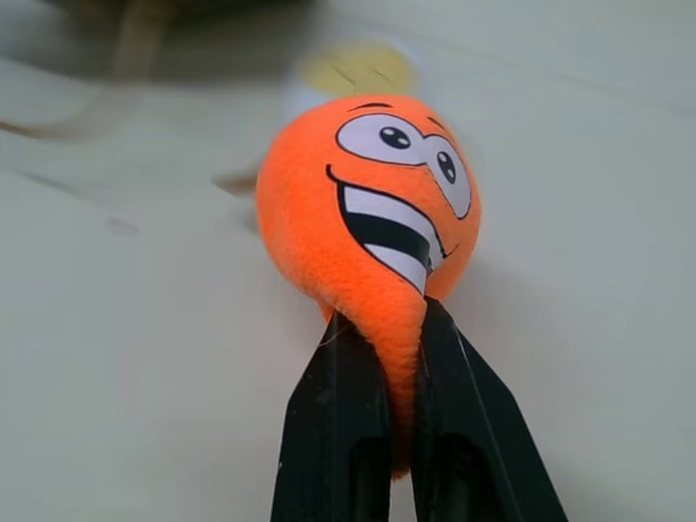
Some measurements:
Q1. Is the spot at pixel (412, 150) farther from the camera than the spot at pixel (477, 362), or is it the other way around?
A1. The spot at pixel (412, 150).

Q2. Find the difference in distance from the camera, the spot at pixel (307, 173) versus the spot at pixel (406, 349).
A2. Approx. 0.023 m.

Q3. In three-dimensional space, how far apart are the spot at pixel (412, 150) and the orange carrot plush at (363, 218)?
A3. Approx. 0.027 m.

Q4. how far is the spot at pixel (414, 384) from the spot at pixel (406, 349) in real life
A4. Approx. 0.006 m.

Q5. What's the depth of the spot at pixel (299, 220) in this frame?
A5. Approx. 0.087 m.

